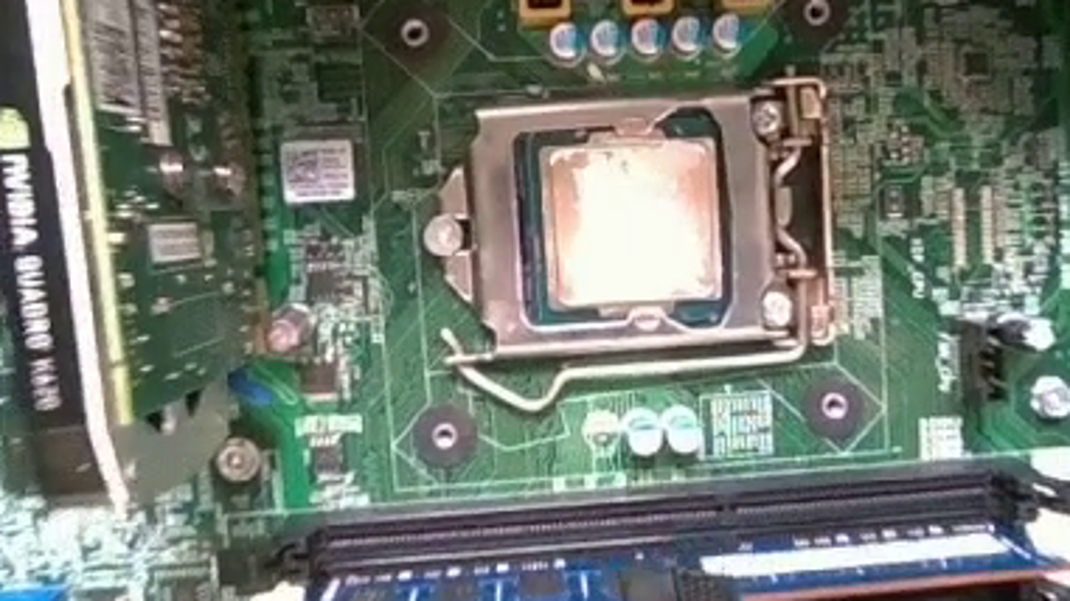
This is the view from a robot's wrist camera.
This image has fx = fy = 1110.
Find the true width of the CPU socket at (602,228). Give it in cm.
about 5 centimeters
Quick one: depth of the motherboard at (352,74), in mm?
about 205 millimeters
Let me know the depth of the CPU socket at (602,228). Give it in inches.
about 8 inches
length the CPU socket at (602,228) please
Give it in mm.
about 73 millimeters
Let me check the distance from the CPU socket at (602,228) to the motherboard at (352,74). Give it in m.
about 0.05 meters
